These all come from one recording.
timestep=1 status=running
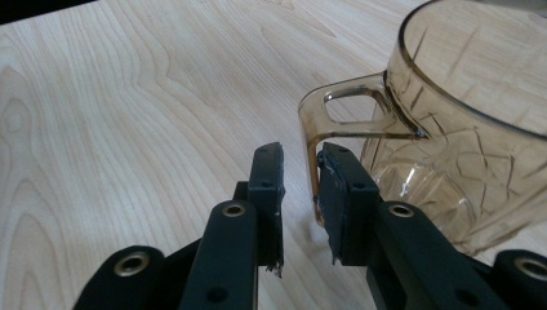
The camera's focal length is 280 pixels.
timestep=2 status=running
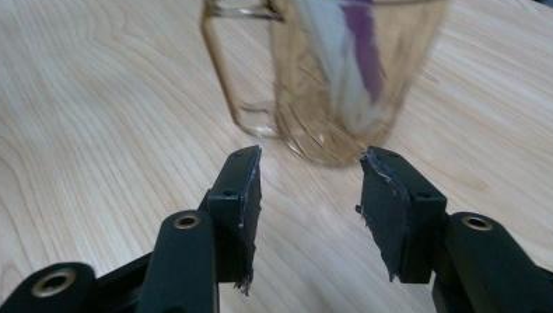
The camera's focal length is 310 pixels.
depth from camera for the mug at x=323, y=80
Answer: About 144 millimetres
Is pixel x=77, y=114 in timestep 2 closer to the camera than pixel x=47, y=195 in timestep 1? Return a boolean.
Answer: False
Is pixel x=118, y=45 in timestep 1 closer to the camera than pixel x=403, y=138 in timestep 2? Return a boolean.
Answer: False
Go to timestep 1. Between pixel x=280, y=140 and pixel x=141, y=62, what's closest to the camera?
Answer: Pixel x=280, y=140
